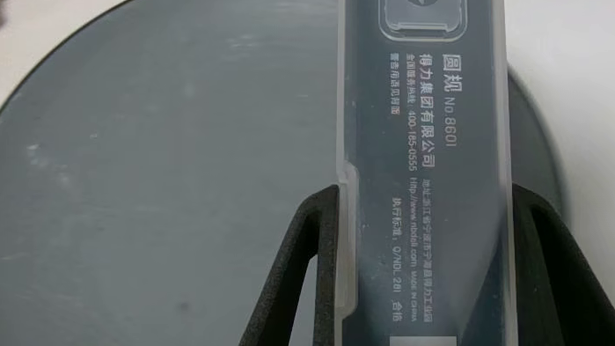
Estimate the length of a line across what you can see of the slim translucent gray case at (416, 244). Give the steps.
Real size ≈ 3.7 cm
Edges: (339, 249), (511, 239)
Size in pixels = √((511 − 339)² + (249 − 239)²) = 172 px
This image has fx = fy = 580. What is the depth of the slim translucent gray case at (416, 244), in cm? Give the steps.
Distance = focal length × real size ÷ size in pixels = 580 × 3.7 ÷ 172 = 12.5 cm
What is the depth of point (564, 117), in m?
0.27
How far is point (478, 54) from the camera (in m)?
0.13
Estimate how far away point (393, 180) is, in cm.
12.2
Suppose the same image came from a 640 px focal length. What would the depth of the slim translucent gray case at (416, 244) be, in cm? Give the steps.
Distance = focal length × real size ÷ size in pixels = 640 × 3.7 ÷ 172 = 13.8 cm
